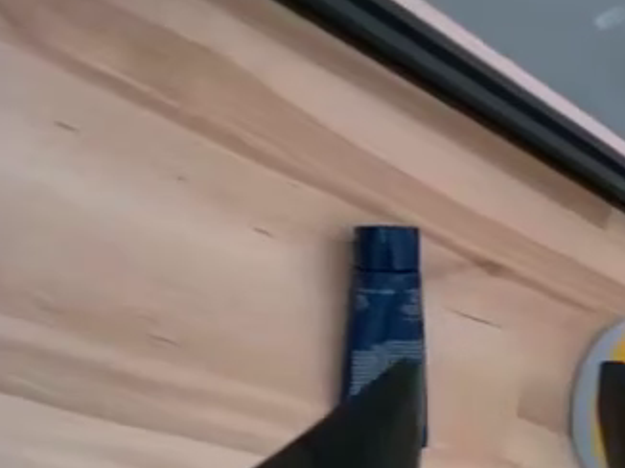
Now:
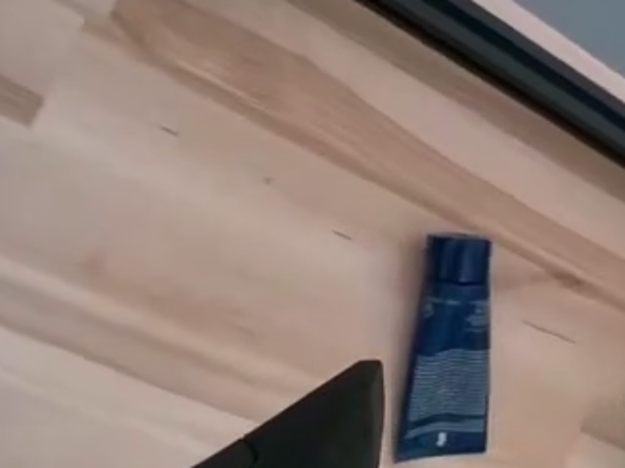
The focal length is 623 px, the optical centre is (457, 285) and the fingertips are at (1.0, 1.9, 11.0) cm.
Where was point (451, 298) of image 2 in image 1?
[385, 287]
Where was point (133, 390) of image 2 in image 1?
[40, 416]
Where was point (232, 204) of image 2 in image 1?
[142, 204]
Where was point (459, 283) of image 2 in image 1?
[393, 272]
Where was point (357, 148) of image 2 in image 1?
[273, 142]
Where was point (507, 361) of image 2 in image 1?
[439, 350]
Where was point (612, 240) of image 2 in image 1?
[527, 226]
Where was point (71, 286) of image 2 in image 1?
out of view
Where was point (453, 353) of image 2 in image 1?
[390, 345]
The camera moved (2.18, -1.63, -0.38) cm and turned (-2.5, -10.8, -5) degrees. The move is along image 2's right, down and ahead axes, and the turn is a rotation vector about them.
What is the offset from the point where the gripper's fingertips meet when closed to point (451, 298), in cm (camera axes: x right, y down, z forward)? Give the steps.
In image 1: (385, 287)
Lens distortion: small
Corrected for the turn = (385, 287) rotated by (2.5, 10.8, 5) degrees = (504, 259)
Shift in x = 504 − 451 = 53 px
Pixels from centre = 504 − 457 = 47 px
Depth = (focal length × move right − pixels from centre × move ahead) ÷ shift = (623 × 2.18 − 47 × (-0.38)) ÷ 53 = (1358.14 − (-17.86)) ÷ 53 = 1376 ÷ 53 = 26.0 cm
Right of the camera = (x − centre x) × depth ÷ focal length = (451 − 457) × 26.0 ÷ 623 = -0.3 cm
Down from the camera = (y − centre y) × depth ÷ focal length = (298 − 285) × 26.0 ÷ 623 = 0.5 cm
From the fingertips = (right, down, depth) − fingertips = (-0.3, 0.5, 26.0) − (1.0, 1.9, 11.0) = (-1.3, -1.4, 15.0) cm
Between the fingers? no
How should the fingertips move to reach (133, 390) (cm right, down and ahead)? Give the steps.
In image 1: (40, 416)
Lens distortion: small
Corrected for the turn = (40, 416) rotated by (2.5, 10.8, 5) degrees = (187, 348)
Shift in x = 187 − 133 = 54 px
Pixels from centre = 187 − 457 = -270 px
Depth = (focal length × move right − pixels from centre × move ahead) ÷ shift = (623 × 2.18 − (-270) × (-0.38)) ÷ 54 = (1358.14 − 102.6) ÷ 54 = 1255.54 ÷ 54 = 23.3 cm
Right of the camera = (x − centre x) × depth ÷ focal length = (133 − 457) × 23.3 ÷ 623 = -12.1 cm
Down from the camera = (y − centre y) × depth ÷ focal length = (390 − 285) × 23.3 ÷ 623 = 3.9 cm
From the fingertips = (right, down, depth) − fingertips = (-12.1, 3.9, 23.3) − (1.0, 1.9, 11.0) = (-13.1, 2.0, 12.3) cm
Between the fingers? no
